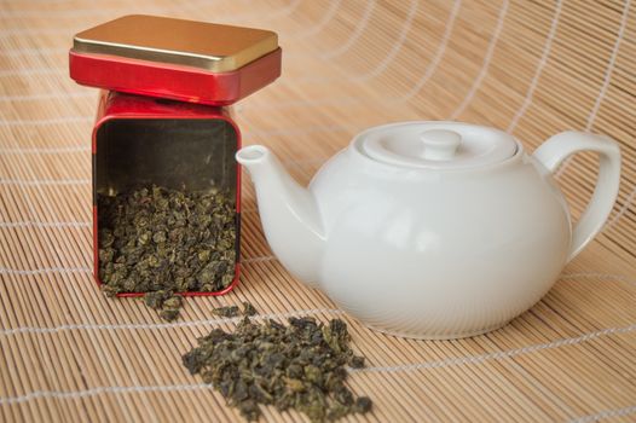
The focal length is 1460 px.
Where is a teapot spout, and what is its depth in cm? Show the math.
Location: (285, 214)
Edge pixels: (254, 145), (317, 287)
Span in the image = √((317 − 254)² + (287 − 145)²) = 155 px
Actual span ≈ 8.3 cm
Depth = focal length × actual span ÷ span in the image = 1460 × 8.3 ÷ 155 = 78.2 cm
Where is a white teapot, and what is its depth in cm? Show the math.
Location: (432, 224)
Edge pixels: (265, 231), (606, 216)
Span in the image = √((606 − 265)² + (231 − 216)²) = 341 px
Actual span ≈ 18.1 cm
Depth = focal length × actual span ÷ span in the image = 1460 × 18.1 ÷ 341 = 77.5 cm
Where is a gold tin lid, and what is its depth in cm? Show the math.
Location: (177, 41)
Edge pixels: (75, 36), (276, 46)
Span in the image = √((276 − 75)² + (46 − 36)²) = 201 px
Actual span ≈ 11.2 cm
Depth = focal length × actual span ÷ span in the image = 1460 × 11.2 ÷ 201 = 81.4 cm
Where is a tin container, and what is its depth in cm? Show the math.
Location: (175, 58)
Edge pixels: (69, 53), (279, 63)
Span in the image = √((279 − 69)² + (63 − 53)²) = 210 px
Actual span ≈ 11.6 cm
Depth = focal length × actual span ÷ span in the image = 1460 × 11.6 ÷ 210 = 80.6 cm
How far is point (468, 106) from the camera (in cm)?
111.3
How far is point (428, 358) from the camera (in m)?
0.791
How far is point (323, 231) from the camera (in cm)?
78.0
